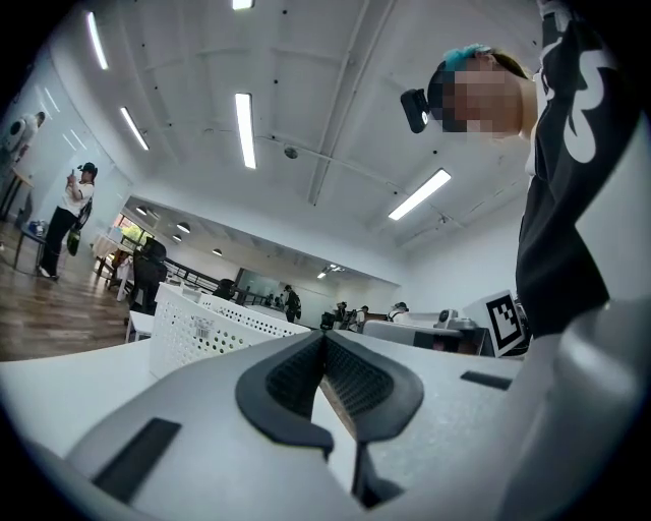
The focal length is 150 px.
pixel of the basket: <215, 331>
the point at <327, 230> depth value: 3.50 m
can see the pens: No
